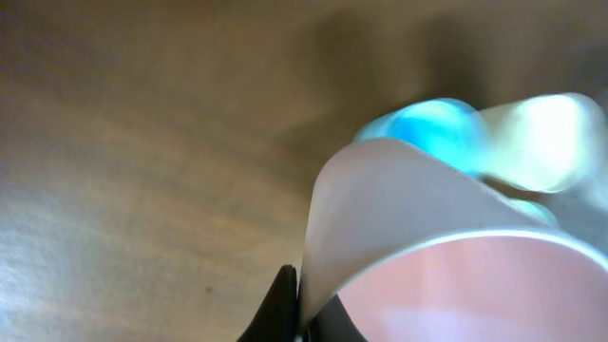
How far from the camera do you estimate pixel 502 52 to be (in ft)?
1.022

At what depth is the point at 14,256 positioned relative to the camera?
10.16 inches

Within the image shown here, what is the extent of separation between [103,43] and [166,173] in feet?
0.384

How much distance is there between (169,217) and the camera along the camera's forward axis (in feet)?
0.904

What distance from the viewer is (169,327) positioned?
11.35 inches

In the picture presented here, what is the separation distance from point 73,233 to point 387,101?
0.306 metres

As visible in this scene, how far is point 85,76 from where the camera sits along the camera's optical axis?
0.822 feet

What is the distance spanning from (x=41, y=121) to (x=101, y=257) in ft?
0.408

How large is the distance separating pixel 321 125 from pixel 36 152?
0.790 feet

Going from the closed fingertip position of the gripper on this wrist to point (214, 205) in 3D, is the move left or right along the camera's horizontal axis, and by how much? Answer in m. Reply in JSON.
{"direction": "left", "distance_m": 0.082}

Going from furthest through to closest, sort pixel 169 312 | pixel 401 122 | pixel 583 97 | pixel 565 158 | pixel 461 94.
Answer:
pixel 583 97
pixel 461 94
pixel 169 312
pixel 565 158
pixel 401 122

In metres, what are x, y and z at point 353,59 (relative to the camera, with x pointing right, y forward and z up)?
(0.045, 0.286, 0.105)

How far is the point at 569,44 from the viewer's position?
0.323 metres

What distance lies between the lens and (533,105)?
234 mm

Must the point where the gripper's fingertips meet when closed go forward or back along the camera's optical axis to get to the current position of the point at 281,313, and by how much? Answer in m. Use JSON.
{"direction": "back", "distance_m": 0.031}

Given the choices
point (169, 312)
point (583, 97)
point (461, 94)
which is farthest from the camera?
point (583, 97)

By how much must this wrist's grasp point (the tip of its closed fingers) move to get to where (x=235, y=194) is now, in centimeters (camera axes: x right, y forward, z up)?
(-6.4, 18.8, 1.3)

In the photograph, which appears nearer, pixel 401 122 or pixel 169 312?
pixel 401 122

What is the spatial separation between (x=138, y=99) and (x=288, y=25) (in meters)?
0.144

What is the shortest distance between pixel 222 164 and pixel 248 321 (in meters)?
0.156

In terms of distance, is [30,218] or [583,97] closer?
[30,218]

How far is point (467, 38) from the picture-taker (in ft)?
0.995

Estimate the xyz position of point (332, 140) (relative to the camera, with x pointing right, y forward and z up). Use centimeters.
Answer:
(2.5, 29.2, 3.0)

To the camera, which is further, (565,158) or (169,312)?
(169,312)

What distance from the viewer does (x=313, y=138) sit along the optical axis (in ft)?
0.948

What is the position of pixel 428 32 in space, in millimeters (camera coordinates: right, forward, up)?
(119, 296, 134)

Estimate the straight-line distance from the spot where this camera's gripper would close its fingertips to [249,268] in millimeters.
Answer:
214
